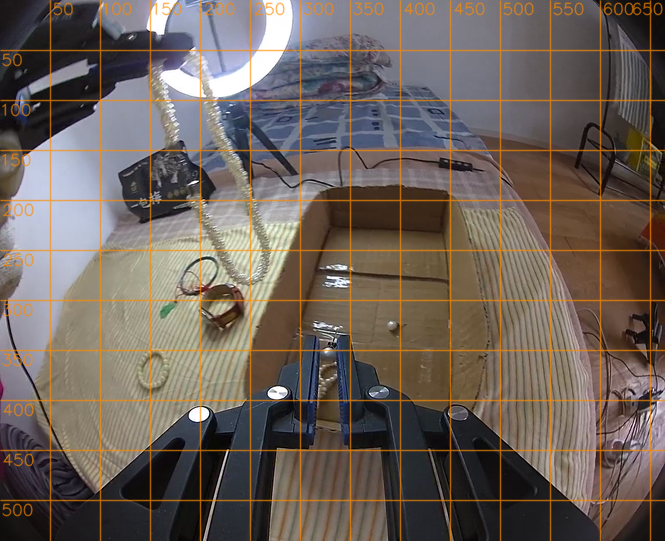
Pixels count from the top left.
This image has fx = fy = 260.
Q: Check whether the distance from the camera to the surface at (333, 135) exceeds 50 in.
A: No
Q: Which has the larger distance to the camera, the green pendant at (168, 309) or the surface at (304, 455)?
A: green pendant at (168, 309)
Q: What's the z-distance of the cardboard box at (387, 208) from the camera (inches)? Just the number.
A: 12.1
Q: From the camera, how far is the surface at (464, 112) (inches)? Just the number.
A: 46.2
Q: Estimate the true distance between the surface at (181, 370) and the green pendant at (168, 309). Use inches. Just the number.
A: 4.1
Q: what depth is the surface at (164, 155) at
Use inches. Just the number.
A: 16.1
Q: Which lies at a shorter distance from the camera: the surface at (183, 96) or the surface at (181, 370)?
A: surface at (181, 370)
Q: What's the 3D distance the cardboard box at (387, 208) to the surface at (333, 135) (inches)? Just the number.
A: 18.4
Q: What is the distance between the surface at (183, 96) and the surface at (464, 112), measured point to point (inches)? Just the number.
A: 60.1
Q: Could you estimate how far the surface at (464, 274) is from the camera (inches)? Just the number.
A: 8.6
